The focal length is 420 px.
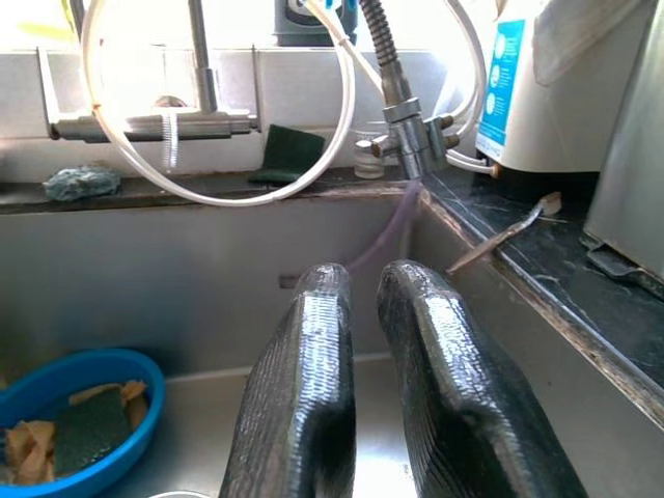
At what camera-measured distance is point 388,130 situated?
0.275m

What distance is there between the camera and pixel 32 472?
1.157ft

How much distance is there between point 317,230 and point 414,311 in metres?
0.358

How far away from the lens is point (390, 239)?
43.7 cm

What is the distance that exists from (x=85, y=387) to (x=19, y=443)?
73mm

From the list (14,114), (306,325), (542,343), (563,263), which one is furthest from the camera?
(14,114)

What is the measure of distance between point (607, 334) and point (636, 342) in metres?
0.012

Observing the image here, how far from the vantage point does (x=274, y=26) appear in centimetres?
43.5

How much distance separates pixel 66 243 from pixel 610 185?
455 mm

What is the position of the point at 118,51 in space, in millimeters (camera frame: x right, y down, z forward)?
(-192, -173, 363)

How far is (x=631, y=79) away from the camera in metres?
0.245

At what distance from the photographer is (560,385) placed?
22.1 cm

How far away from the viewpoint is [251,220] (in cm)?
41.1

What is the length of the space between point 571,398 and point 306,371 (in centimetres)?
21.0

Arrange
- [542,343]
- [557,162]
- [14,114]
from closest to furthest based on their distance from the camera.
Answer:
[542,343]
[557,162]
[14,114]

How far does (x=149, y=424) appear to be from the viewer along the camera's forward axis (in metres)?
0.369

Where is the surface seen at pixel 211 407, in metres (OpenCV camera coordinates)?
(-0.133, 0.174, 0.440)

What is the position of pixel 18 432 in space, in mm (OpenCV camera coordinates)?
(-293, 173, 377)

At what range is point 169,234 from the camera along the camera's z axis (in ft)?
1.327

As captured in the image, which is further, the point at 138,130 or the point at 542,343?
the point at 138,130

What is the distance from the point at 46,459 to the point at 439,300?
0.439 m

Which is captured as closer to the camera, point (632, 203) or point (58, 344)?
point (632, 203)

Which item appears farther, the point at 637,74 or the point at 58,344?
the point at 58,344
